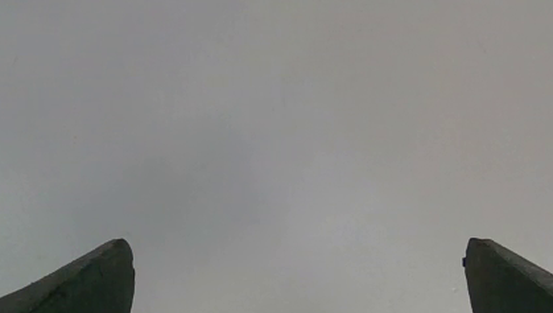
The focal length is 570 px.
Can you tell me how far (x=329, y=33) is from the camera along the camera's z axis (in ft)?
0.97

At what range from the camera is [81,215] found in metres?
0.30

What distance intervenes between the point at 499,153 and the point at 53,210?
23.3 cm

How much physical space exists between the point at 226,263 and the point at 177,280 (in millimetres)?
27

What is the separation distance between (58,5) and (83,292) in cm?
23.9

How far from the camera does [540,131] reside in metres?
0.28

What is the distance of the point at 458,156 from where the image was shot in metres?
0.28

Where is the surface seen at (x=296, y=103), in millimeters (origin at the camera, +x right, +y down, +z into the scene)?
(11, -27, 295)

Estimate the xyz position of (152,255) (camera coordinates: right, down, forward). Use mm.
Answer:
(-64, 52, 297)

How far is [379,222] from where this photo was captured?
0.932 feet

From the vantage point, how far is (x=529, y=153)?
0.28 meters

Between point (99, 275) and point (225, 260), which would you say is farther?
point (225, 260)

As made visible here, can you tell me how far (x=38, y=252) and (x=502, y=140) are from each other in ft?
0.81

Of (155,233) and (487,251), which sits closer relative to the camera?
(487,251)

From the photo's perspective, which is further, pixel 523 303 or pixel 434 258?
pixel 434 258

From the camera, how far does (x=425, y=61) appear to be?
0.947ft

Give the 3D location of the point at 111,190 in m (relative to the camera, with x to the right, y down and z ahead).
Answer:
(-0.086, 0.018, 0.303)

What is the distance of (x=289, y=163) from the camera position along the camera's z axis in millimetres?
293

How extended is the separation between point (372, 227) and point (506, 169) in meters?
0.07

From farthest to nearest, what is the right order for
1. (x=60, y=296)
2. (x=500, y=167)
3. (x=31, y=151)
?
(x=31, y=151) → (x=500, y=167) → (x=60, y=296)

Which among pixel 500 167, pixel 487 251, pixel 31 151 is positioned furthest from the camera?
pixel 31 151

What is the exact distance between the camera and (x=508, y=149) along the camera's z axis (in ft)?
0.92
